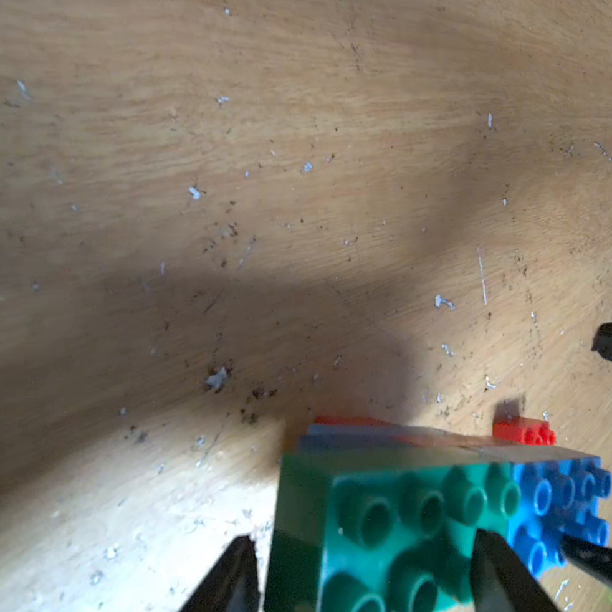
The green brick lies at roughly 8.6 centimeters from the camera.
In the left-right direction, the green brick is displaced from the claw by 0.4 centimeters right.
In the tool frame, the green brick's up/down displacement from the approach line is 1.4 centimeters up.
